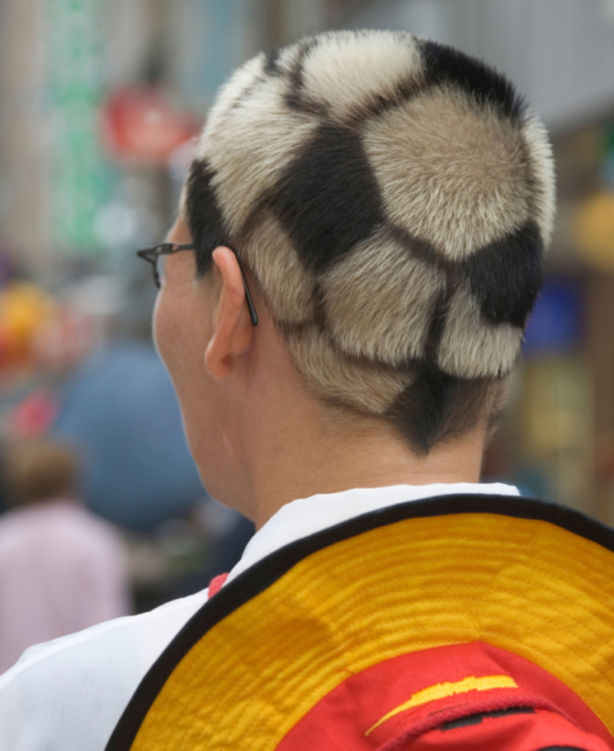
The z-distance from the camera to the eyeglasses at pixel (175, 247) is 65.5 centimetres.
